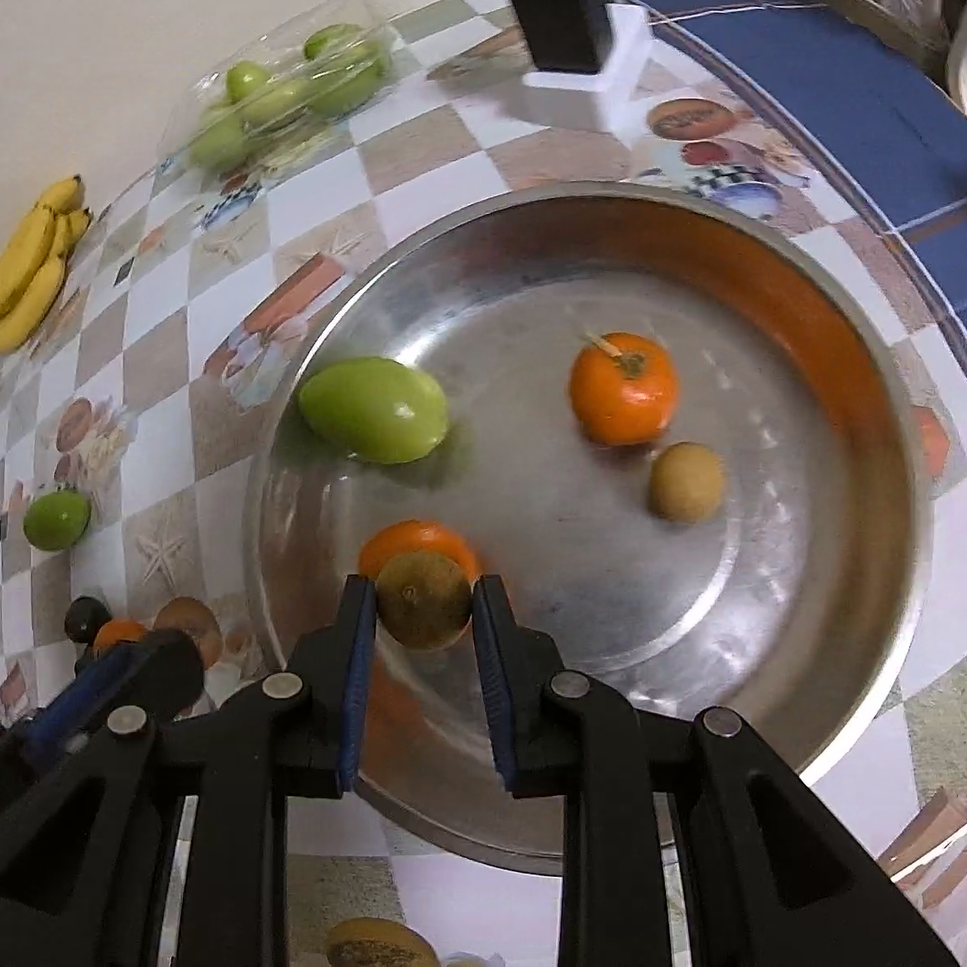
Query: For grasp planning purposes, which is wider in reality, the small tan round fruit @ (686,481) or the stemmed orange @ (624,385)?
Result: the stemmed orange
Query: Relative to the brownish-green round fruit @ (424,600), where is the stemmed orange @ (624,385) along the camera's left/right, up/down and forward/back axes?
Result: 6.1 cm right, 5.7 cm up, 2.1 cm forward
Query: In the robot's view, is the large green mango-like fruit @ (375,408) narrower than 2.4 cm? Answer yes or no.
Result: no
Query: If the stemmed orange @ (624,385) were picked up and set down at the large green mango-like fruit @ (375,408), which way would it have moved across the image: left or right?
Result: left
Query: Moving the brownish-green round fruit @ (424,600) toward the small tan round fruit @ (686,481): is that a move to the left or to the right in this view?
Result: right
